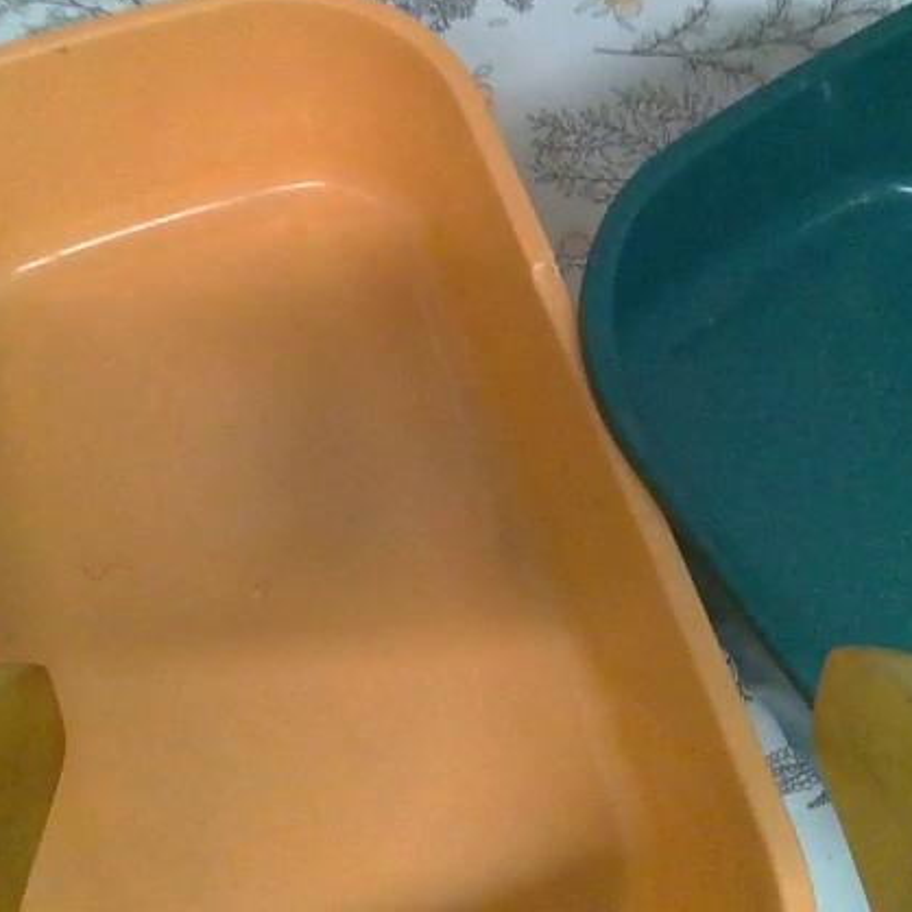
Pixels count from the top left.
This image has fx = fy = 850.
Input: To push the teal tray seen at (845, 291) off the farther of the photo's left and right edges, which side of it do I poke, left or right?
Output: right
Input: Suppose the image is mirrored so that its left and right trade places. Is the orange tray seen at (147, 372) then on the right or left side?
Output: right
